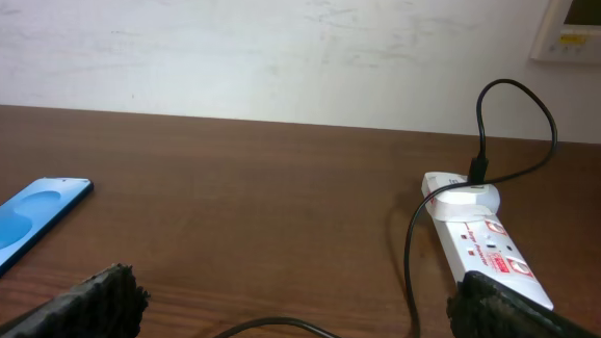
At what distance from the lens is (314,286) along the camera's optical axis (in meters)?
0.307

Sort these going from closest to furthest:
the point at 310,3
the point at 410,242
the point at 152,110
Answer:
the point at 410,242, the point at 310,3, the point at 152,110

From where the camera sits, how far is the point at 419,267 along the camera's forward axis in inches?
13.10

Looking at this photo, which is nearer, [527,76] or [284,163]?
[284,163]

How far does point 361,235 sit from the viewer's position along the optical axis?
1.214 feet

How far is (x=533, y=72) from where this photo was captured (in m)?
0.553

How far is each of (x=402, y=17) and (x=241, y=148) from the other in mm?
328

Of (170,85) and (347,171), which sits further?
(170,85)

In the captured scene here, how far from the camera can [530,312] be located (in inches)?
2.66

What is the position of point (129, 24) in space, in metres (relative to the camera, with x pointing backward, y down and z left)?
(-0.559, -0.244, 0.289)

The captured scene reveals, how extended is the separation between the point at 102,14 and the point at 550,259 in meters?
0.720

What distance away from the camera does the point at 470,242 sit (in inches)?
12.86

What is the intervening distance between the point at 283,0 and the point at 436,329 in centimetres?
48.8

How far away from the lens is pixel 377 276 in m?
0.321

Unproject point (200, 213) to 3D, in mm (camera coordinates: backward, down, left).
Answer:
(-391, 52, 116)

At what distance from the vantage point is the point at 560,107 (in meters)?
0.580

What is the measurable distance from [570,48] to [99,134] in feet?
2.534
